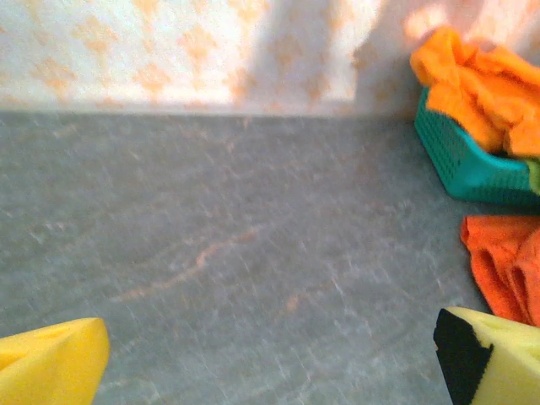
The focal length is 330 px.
Query: which one closer to camera, the point at (366, 116) or the point at (135, 347)? Reply in plain English.
Result: Measured from the camera, the closer of the point at (366, 116) and the point at (135, 347) is the point at (135, 347).
Query: please estimate depth for the point at (159, 302)
[millimetres] Reply in plain English.
Result: The z-distance from the camera to the point at (159, 302) is 338 millimetres.
Query: How far away from the viewer does the point at (330, 310) sit (millimetres)? Reply in plain English.
Result: The point at (330, 310) lies at roughly 365 millimetres from the camera.
Query: What's the camera depth reading for the point at (186, 251) (millimetres)? Reply in plain English.
Result: The camera sees the point at (186, 251) at a depth of 381 millimetres.
Query: How far from the camera would you say the point at (369, 179) is (millimetres)? Reply in plain English.
Result: The point at (369, 179) lies at roughly 519 millimetres from the camera.
